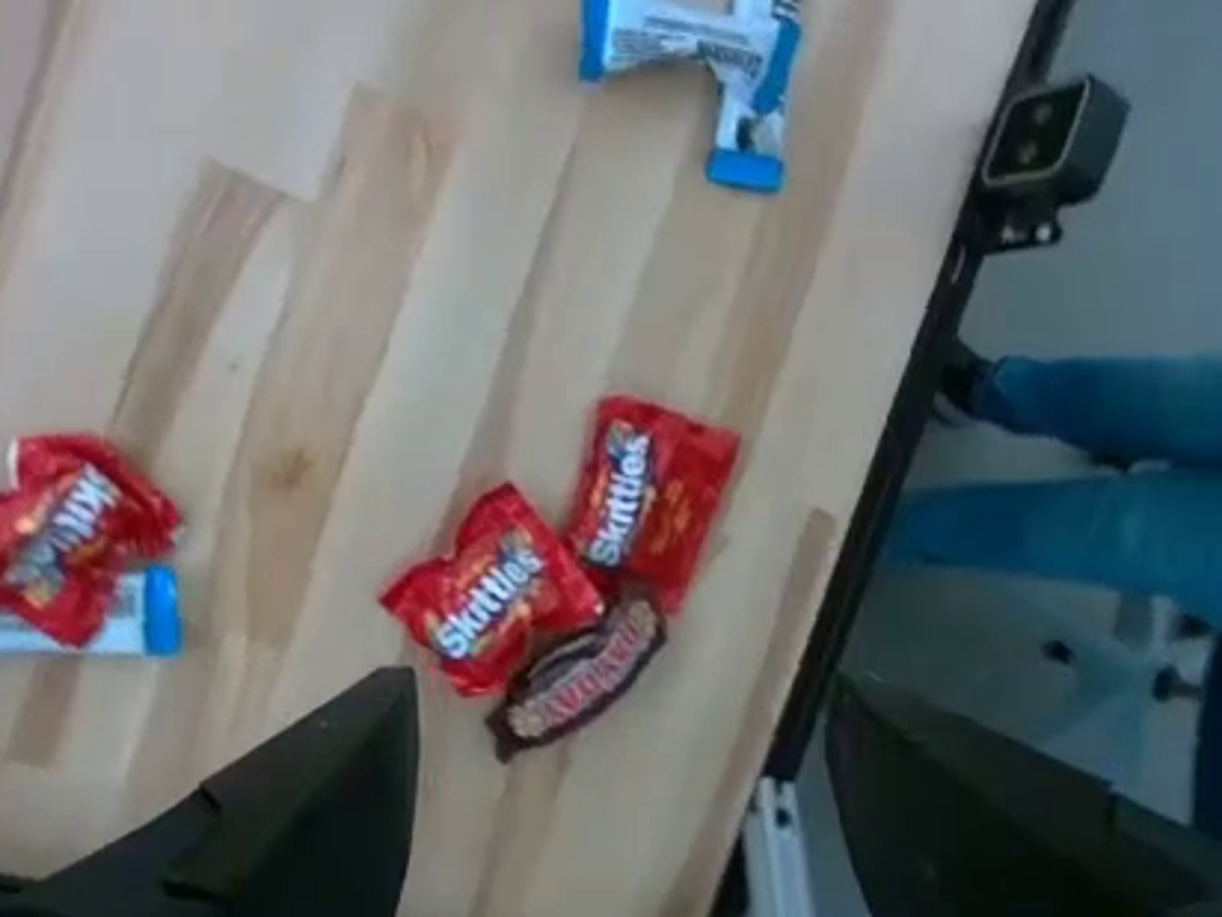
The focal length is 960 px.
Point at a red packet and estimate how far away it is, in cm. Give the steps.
Location: (508, 592)
Opposite edges: (435, 650), (559, 540)
Apparent size = √((559 − 435)² + (650 − 540)²) = 166 px
Physical size ≈ 6.7 cm
Depth = focal length × physical size / apparent size = 960 × 6.7 / 166 = 38.7 cm
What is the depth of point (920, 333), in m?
0.451
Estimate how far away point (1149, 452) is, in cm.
101.0
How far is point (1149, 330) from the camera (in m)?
1.538
